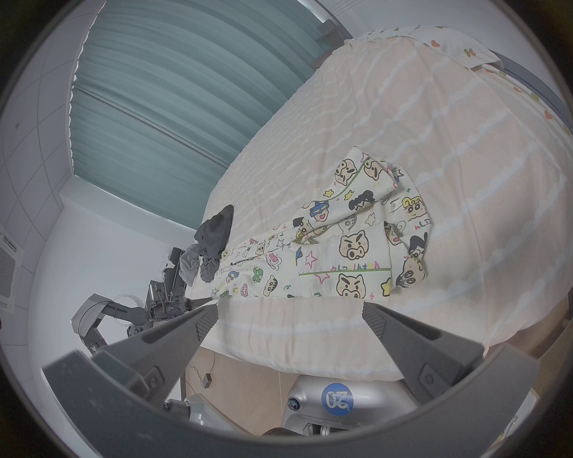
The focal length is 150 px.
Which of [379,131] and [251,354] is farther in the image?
[251,354]

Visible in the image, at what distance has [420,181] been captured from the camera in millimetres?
182

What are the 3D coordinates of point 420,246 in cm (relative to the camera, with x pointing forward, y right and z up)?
(15.1, 16.5, -2.1)

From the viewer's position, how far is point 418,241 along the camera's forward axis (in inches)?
6.04

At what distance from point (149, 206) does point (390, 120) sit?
10.149ft

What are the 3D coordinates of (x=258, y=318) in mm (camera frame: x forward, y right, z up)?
(342, -68, -216)

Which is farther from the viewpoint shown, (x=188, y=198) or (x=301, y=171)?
(x=188, y=198)

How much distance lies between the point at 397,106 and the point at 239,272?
575 mm

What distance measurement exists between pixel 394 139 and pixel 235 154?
177.5 cm

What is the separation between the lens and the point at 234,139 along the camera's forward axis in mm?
1495

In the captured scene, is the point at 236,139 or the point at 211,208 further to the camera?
the point at 236,139

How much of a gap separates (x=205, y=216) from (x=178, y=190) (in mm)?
1053

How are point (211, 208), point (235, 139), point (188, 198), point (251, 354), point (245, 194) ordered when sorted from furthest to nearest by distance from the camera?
point (188, 198) → point (235, 139) → point (211, 208) → point (245, 194) → point (251, 354)

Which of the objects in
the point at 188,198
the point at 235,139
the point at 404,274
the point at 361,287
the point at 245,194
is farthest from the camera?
the point at 188,198

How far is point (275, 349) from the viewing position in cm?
27.5

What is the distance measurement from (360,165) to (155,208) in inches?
118.93

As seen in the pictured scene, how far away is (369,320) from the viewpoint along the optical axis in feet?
0.265

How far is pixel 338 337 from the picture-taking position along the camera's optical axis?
7.88 inches

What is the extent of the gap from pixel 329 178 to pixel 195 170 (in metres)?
1.992

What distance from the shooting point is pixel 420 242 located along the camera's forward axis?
0.152m

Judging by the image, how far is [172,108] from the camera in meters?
1.072

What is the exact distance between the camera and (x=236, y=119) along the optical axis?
1315 mm

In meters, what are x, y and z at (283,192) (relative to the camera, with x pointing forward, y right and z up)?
(0.464, -0.006, 0.112)
